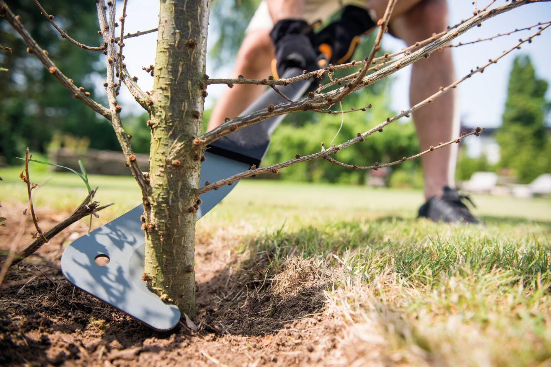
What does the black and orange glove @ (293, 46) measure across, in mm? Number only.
123
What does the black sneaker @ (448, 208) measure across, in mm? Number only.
100
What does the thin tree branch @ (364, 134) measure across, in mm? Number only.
8
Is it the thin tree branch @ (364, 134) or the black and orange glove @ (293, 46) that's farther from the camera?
black and orange glove
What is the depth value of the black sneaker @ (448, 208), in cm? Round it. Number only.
115
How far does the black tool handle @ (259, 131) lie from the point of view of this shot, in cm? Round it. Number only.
79
